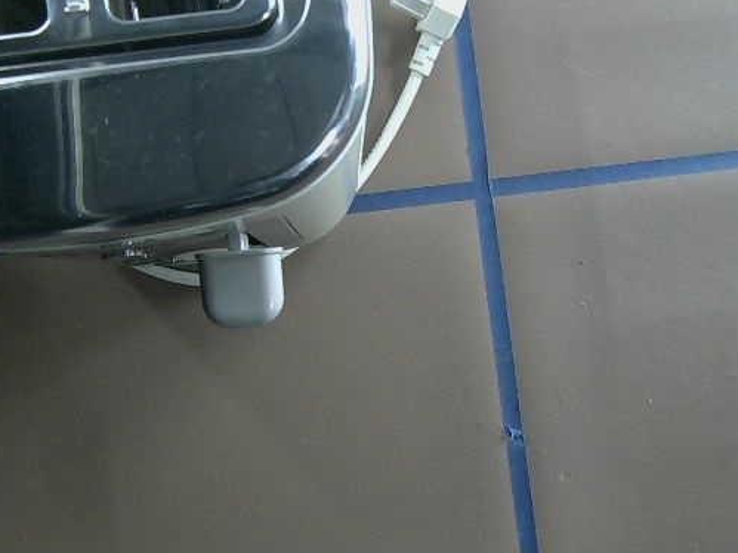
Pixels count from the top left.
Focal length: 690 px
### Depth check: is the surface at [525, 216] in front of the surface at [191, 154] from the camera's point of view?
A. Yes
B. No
B.

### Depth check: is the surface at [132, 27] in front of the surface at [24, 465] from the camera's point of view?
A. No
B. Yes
B.

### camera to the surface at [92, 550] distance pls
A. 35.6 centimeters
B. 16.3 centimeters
A.

